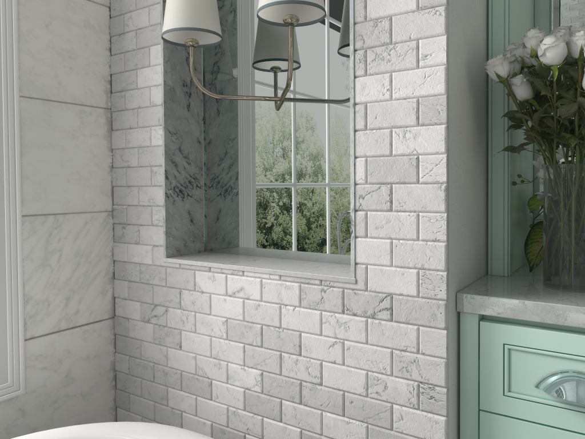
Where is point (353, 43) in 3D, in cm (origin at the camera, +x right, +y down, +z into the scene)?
(15, -39, 127)

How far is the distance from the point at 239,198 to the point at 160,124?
1.17ft

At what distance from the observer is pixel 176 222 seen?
1.71m

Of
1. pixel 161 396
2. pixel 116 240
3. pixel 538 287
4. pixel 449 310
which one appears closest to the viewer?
pixel 449 310

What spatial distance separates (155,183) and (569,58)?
4.15 ft

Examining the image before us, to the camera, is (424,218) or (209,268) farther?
(209,268)

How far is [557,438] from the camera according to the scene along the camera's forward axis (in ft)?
3.61

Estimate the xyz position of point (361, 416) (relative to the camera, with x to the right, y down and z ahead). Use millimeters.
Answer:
(175, 553, 1280)

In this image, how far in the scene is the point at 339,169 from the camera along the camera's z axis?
4.95 feet

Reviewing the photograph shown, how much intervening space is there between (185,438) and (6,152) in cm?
98

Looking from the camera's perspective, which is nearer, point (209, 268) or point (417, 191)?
point (417, 191)

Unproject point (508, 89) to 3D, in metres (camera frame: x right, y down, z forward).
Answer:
(0.52, -0.26, 1.22)

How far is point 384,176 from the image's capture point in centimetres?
123

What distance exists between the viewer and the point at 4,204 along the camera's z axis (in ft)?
4.97

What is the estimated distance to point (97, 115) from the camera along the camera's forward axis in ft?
5.82

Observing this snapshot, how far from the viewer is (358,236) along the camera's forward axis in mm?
1277

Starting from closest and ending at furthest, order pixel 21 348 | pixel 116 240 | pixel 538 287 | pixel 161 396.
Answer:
pixel 538 287 → pixel 21 348 → pixel 161 396 → pixel 116 240

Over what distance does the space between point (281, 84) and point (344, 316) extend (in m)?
0.76

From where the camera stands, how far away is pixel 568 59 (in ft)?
3.79

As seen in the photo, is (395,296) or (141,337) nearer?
(395,296)

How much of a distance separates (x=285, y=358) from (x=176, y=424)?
53 centimetres

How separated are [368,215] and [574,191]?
19.1 inches

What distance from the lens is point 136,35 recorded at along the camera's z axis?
68.4 inches
